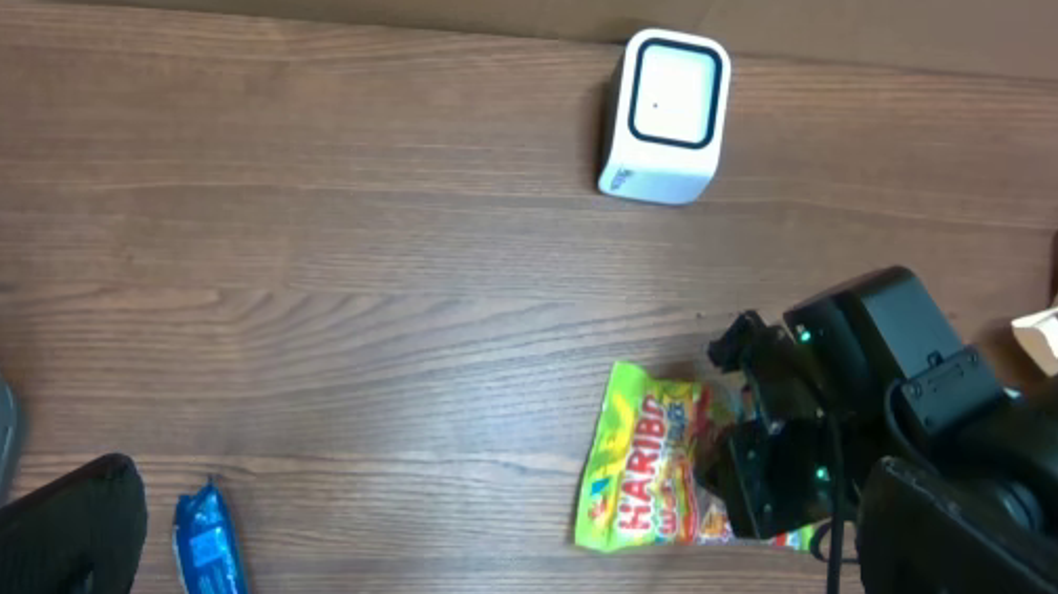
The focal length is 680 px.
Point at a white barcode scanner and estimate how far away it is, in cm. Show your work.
Pixel: (674, 70)
Edges: (652, 200), (679, 32)
Size in the image = sqrt((679 - 652)^2 + (200 - 32)^2) = 170 px
Actual size ≈ 13.8 cm
Distance from the camera = focal length * actual size / size in the image = 680 * 13.8 / 170 = 55.2 cm
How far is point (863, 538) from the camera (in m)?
0.088
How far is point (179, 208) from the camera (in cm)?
54.0
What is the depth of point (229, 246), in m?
0.536
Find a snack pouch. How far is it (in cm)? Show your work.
Pixel: (643, 506)
Edges: (642, 368), (655, 542)
Size in the image = sqrt((655 - 642)^2 + (542 - 368)^2) = 174 px
Actual size ≈ 13.0 cm
Distance from the camera = focal length * actual size / size in the image = 680 * 13.0 / 174 = 50.8 cm
